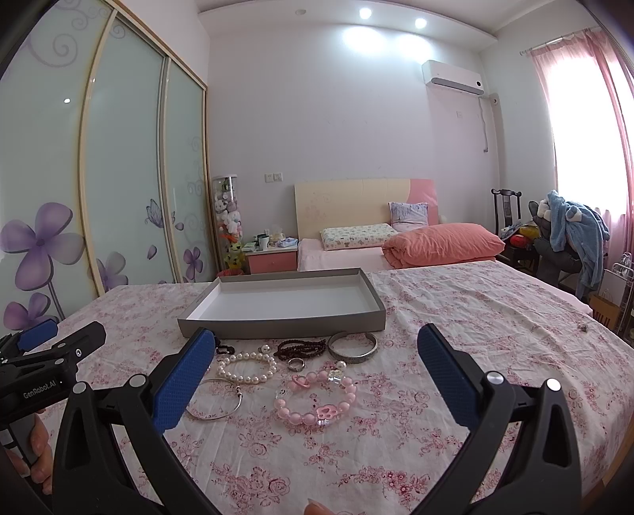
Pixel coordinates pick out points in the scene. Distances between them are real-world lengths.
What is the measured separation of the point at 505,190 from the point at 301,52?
2.67 metres

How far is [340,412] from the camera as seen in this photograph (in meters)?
0.20

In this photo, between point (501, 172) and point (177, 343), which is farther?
point (501, 172)

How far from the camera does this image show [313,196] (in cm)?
231.7

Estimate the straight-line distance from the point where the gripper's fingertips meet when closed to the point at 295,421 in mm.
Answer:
137

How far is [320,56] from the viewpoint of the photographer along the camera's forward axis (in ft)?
6.53

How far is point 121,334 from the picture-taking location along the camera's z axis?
1.112 feet

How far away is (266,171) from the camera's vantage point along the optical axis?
2.30 meters

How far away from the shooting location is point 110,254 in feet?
3.02

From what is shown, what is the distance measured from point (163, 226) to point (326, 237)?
1.32 m

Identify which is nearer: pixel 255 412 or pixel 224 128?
pixel 255 412

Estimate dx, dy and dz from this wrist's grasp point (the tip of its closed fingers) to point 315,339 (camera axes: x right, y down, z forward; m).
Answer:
(-0.003, 0.083, 0.211)

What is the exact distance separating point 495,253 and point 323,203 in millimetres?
1611

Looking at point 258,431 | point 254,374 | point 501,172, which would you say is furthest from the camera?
point 501,172

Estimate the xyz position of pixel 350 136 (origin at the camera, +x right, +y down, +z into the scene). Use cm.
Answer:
(33.9, -122.5, 224.8)

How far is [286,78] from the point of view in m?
2.05

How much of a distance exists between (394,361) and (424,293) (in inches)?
8.63

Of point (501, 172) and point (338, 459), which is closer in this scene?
point (338, 459)

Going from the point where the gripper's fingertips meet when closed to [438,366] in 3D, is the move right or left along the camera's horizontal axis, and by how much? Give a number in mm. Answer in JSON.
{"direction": "right", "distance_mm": 47}

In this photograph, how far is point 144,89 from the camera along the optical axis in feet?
3.41

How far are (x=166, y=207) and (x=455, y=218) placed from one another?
288.0cm

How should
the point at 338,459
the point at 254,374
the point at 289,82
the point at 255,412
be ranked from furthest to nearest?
the point at 289,82, the point at 254,374, the point at 255,412, the point at 338,459

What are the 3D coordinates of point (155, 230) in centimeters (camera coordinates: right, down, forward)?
(-107.9, -17.7, 138.3)

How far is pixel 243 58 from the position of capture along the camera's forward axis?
193.6cm

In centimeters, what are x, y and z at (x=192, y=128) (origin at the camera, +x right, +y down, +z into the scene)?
(-115.9, -120.8, 184.7)

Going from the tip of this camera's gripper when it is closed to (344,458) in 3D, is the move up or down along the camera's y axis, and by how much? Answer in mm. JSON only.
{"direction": "down", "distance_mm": 132}

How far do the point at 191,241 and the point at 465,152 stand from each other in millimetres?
3073
